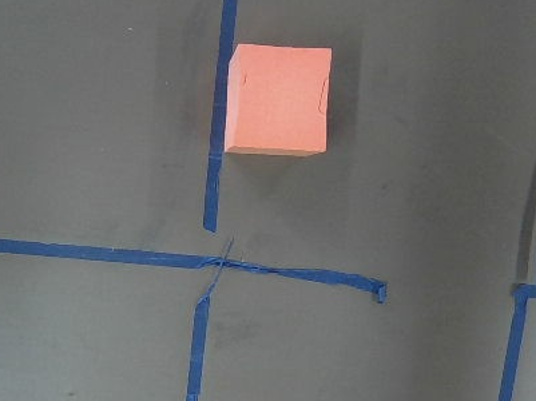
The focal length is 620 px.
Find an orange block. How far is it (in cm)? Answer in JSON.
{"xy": [276, 83], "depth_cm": 38.3}
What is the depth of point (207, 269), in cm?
46.1
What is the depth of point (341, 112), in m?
0.445
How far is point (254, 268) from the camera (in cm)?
46.1
